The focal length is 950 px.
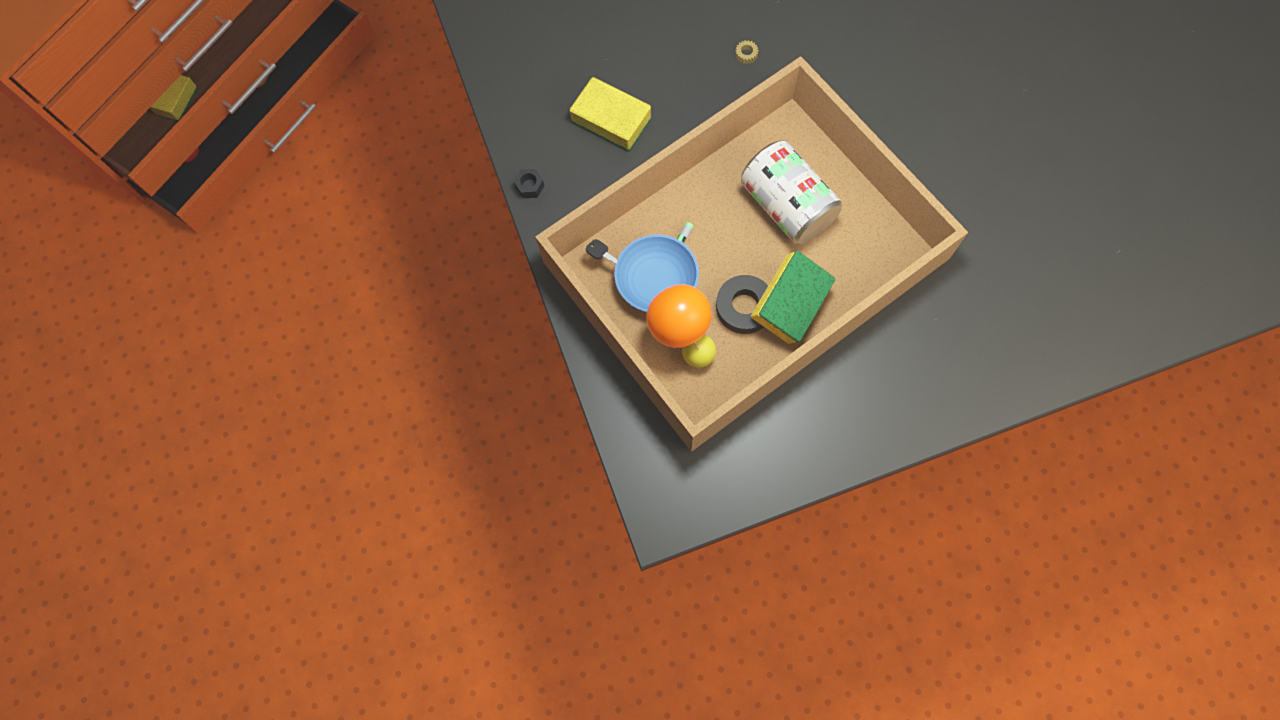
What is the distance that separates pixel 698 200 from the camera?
1.191m

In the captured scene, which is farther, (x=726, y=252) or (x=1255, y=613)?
(x=1255, y=613)

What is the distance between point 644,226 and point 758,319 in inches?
7.68

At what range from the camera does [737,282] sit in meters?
1.135

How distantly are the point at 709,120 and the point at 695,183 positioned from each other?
87mm

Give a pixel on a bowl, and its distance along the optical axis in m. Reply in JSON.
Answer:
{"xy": [654, 268], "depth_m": 1.159}

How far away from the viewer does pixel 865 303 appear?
1066 millimetres

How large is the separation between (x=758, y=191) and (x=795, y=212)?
0.057 m

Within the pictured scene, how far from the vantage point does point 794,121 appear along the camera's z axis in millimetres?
1221

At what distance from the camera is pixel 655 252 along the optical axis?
3.811 feet

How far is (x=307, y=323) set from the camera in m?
1.925

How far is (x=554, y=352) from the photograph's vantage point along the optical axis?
1.892 m

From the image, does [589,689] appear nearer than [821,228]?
No

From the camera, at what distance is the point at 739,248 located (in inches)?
46.03

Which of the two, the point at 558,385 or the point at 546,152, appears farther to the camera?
the point at 558,385

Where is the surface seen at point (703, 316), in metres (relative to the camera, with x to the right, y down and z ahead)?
(0.071, -0.048, 1.053)

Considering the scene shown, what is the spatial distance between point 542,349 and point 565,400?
11.7cm

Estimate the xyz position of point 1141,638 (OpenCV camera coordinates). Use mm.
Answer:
(900, 500, 1697)
